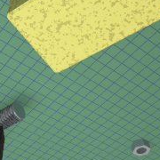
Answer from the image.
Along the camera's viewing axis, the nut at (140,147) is 393 mm out.
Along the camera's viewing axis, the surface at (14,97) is 337 mm out.
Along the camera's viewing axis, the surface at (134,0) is 234 mm out.
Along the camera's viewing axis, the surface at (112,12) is 238 mm out.
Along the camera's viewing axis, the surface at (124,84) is 338 mm out.
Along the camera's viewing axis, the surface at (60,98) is 343 mm out.
